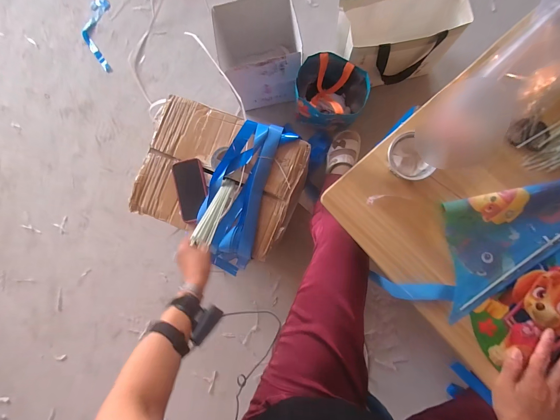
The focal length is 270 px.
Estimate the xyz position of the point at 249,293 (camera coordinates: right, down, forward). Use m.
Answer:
(-0.122, 0.332, 1.054)

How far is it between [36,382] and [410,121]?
166.1 centimetres

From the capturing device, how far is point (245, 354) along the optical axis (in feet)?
3.34

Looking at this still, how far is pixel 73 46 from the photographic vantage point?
1173 mm

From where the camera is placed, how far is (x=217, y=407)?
3.281 feet

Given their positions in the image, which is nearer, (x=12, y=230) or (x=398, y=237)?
(x=398, y=237)

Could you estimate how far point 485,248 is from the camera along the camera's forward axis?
475mm

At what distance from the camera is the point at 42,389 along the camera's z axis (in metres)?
1.11

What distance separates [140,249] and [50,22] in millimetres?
1111

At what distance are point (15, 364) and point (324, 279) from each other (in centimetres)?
145.2

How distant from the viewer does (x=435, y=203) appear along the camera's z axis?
1.548 feet

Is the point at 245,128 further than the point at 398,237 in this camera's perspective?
Yes

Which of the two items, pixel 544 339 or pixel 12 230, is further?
pixel 12 230

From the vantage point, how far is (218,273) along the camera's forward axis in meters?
1.05

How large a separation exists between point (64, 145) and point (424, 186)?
55.36 inches

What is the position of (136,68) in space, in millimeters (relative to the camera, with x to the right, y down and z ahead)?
(-623, -615, 1158)

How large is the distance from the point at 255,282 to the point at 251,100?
69.1cm

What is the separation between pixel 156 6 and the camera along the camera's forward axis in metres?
1.16

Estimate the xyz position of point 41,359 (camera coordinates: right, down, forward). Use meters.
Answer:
(-0.997, 0.626, 1.113)

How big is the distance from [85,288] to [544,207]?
4.761 ft

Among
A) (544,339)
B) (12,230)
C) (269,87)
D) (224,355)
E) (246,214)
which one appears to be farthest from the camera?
(12,230)

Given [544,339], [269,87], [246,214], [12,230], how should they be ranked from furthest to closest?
1. [12,230]
2. [269,87]
3. [246,214]
4. [544,339]

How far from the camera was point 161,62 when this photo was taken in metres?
1.16
